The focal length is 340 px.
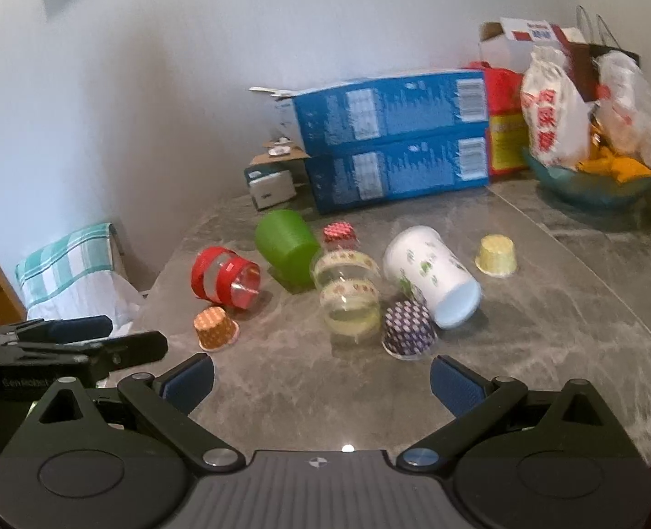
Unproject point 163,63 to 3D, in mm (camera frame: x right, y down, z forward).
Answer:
(-361, -455, 608)

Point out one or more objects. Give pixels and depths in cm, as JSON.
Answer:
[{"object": "table", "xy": [555, 319], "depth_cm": 25.9}]

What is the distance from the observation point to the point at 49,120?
0.617 meters

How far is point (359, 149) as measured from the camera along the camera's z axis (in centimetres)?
50.1

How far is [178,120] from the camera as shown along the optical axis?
68.0 centimetres

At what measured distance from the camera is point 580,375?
0.668ft

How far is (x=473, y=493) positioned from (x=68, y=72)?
0.993 metres

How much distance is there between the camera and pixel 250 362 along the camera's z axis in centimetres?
31.0

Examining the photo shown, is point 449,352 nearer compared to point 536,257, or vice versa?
point 449,352

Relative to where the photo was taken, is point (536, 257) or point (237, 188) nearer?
point (536, 257)

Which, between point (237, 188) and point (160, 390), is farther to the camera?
point (237, 188)

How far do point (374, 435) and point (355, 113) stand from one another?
42.6 cm

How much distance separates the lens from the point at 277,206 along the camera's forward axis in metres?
0.648

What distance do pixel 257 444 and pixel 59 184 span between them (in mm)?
907

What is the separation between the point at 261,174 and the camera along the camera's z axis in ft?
2.141

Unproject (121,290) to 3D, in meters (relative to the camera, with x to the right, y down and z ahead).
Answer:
(-0.509, 0.063, 0.742)

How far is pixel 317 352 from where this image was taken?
30.3cm

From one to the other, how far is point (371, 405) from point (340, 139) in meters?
0.385
